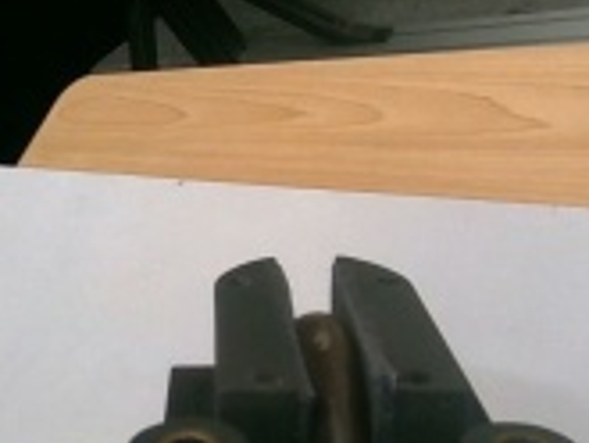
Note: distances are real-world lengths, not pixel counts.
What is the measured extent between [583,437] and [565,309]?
0.047 meters

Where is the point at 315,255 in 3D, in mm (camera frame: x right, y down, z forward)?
(9, 15, 343)

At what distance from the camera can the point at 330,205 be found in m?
0.356

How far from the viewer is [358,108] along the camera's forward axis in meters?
0.416

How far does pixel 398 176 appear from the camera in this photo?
0.375 metres

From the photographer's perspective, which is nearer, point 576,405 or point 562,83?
point 576,405

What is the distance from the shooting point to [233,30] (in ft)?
5.320

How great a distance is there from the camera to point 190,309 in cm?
36.2

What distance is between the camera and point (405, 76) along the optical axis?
0.412 meters

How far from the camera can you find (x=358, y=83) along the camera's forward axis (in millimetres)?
428

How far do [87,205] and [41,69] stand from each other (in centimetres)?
95.9

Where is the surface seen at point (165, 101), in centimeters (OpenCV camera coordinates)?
(-8.5, -7.8, 51.1)

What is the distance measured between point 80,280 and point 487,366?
0.759ft

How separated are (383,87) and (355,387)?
341 mm

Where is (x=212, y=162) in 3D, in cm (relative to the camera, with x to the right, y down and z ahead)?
(-4.8, -3.4, 45.1)

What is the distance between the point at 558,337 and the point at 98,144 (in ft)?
1.141

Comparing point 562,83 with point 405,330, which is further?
point 562,83

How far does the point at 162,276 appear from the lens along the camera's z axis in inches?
15.16

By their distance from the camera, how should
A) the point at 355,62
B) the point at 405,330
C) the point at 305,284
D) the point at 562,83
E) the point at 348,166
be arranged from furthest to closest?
the point at 355,62 → the point at 348,166 → the point at 562,83 → the point at 305,284 → the point at 405,330

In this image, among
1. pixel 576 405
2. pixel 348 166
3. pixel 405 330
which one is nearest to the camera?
pixel 405 330

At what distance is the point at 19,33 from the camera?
4.202 feet

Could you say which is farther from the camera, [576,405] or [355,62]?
[355,62]

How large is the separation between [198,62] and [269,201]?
4.285 feet
